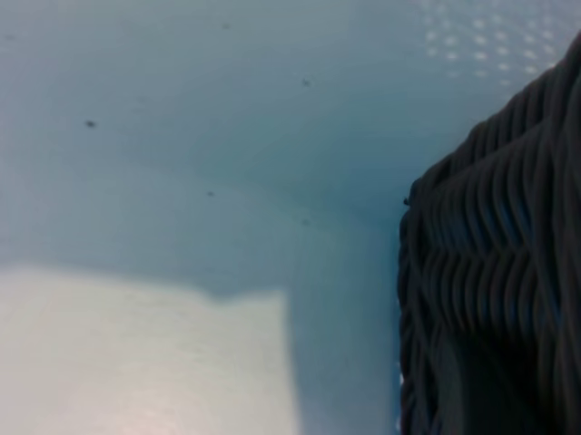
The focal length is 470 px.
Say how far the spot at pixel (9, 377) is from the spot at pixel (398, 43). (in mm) 142 millimetres
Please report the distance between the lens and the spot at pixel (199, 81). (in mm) 127 millimetres
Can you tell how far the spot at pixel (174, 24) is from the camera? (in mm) 124 millimetres
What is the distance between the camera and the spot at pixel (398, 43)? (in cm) 14.3 centimetres
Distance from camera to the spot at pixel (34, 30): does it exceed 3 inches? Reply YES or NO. YES
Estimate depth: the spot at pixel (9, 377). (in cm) 12.2 centimetres
